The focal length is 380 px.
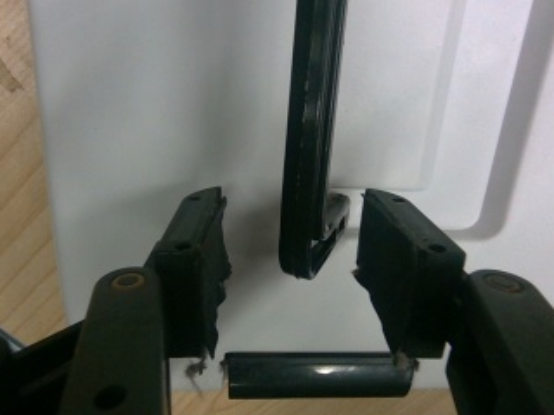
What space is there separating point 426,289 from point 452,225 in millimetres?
64

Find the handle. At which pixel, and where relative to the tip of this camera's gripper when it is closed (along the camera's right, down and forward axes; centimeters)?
[312,130], offset (0.2, -2.1, -4.8)

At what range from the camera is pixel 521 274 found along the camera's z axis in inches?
5.21

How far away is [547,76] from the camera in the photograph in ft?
0.375

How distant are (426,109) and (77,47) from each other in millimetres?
101

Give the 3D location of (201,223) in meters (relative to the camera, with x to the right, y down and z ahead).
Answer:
(-0.016, 0.004, 0.080)

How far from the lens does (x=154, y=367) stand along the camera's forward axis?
0.051m

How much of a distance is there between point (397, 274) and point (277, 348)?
0.070 meters

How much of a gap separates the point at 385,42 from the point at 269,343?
104 mm

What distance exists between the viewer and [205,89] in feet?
0.345

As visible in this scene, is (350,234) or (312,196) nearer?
(312,196)

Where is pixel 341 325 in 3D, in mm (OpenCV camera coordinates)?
(23, 42, 133)

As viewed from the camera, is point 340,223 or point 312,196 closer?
point 312,196

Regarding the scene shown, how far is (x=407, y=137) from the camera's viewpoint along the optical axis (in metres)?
0.118

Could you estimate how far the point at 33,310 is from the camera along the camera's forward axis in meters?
0.142

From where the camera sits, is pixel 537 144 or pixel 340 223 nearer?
pixel 340 223

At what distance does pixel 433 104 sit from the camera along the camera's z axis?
0.116m

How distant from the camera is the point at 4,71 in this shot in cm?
11.7
